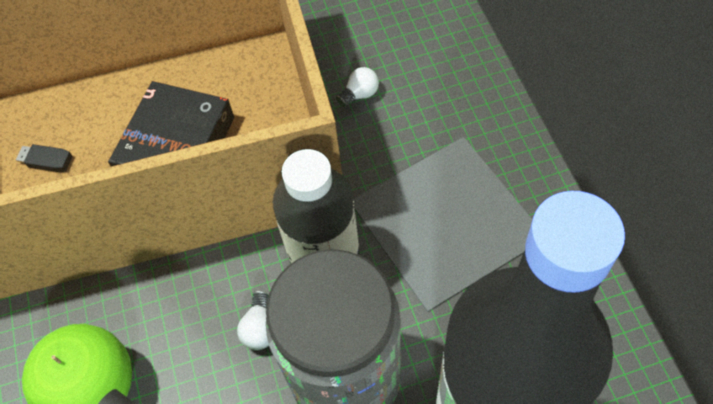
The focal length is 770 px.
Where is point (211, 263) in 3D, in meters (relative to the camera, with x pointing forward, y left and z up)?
(0.591, 0.111, -0.047)

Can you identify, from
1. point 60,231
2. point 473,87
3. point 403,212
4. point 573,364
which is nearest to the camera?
point 573,364

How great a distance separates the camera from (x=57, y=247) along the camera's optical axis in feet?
1.787

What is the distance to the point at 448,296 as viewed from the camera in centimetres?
56.5

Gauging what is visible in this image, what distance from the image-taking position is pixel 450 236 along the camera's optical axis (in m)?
0.588

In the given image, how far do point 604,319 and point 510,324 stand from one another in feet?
0.209

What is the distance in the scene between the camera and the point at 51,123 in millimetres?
659

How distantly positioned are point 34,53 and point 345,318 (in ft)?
1.282

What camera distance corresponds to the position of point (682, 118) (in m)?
1.746

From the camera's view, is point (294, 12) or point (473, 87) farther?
point (473, 87)

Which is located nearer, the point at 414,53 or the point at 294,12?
the point at 294,12

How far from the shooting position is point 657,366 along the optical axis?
0.534m

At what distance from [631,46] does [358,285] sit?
1622 mm

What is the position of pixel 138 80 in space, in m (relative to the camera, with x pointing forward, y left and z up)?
(0.677, 0.191, 0.107)

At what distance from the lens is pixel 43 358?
0.495 meters

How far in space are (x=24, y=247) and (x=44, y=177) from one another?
0.115 meters

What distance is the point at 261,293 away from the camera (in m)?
0.557
